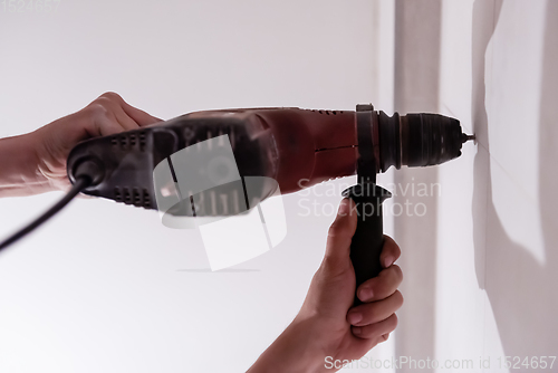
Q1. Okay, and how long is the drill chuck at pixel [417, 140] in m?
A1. 0.085 meters.

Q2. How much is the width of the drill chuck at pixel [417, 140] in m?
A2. 0.046 meters.

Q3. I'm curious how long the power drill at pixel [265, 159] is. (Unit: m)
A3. 0.320 meters.

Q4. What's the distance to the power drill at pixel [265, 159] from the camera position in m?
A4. 0.478 meters.

